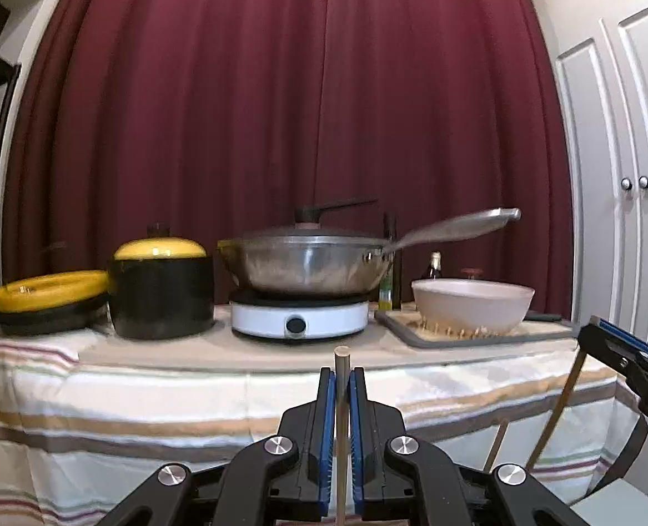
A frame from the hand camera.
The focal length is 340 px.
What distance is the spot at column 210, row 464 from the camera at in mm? 371 millimetres
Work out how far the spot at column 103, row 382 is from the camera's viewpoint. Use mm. 399 millimetres
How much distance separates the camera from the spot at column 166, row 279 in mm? 541 millimetres
